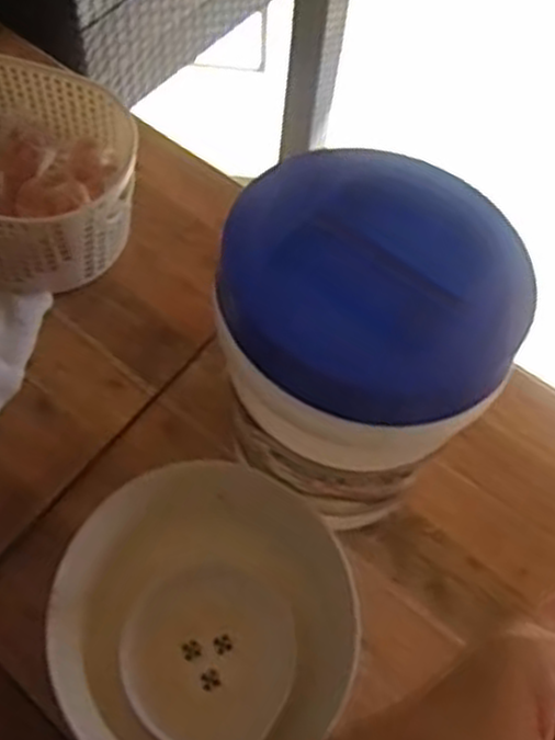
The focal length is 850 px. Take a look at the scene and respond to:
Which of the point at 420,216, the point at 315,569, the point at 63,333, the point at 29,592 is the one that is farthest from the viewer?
the point at 63,333

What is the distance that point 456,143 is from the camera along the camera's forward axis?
173.8 centimetres

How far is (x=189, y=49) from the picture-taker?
102.7 cm

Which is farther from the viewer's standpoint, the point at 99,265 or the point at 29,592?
the point at 99,265

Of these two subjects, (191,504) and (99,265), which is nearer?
(191,504)

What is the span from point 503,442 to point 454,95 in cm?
129.3

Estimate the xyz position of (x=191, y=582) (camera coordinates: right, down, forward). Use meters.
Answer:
(-0.056, 0.131, 0.572)

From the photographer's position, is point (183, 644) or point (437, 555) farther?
point (437, 555)

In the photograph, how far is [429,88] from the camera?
1763 millimetres

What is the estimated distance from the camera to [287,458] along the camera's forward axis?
1.694ft

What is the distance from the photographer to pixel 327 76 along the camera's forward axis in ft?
4.732

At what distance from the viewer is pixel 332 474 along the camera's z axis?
508 mm

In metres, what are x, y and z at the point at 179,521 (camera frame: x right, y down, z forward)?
(-0.064, 0.093, 0.568)

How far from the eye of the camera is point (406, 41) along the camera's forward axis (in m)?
1.776

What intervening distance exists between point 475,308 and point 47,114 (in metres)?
0.443

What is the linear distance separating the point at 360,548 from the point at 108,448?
0.191 metres

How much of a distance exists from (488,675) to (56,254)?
422 mm

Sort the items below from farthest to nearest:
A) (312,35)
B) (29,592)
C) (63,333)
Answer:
(312,35) → (63,333) → (29,592)

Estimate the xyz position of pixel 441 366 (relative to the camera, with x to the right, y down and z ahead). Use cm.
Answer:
(7.8, -0.3, 42.4)

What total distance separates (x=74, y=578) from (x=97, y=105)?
0.361 meters

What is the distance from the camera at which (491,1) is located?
1859 millimetres

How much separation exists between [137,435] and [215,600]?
0.448ft

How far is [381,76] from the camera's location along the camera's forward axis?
1736 millimetres
